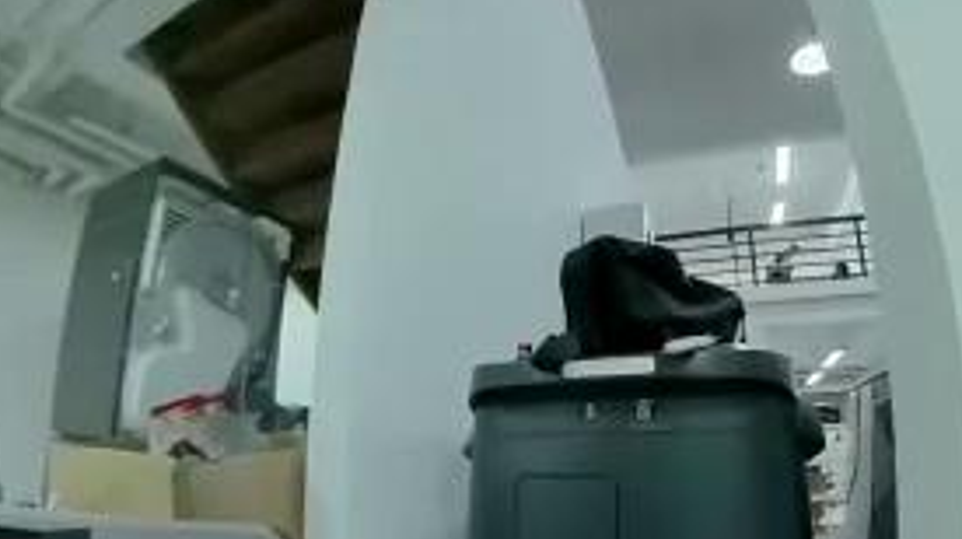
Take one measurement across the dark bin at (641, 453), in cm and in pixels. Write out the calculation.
Real size ≈ 50.5 cm
Edges: (469, 492), (808, 497)
Apparent size = √((808 − 469)² + (497 − 492)²) = 339 px
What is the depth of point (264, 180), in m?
2.16
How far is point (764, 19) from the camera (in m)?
4.37
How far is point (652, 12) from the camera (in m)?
4.45
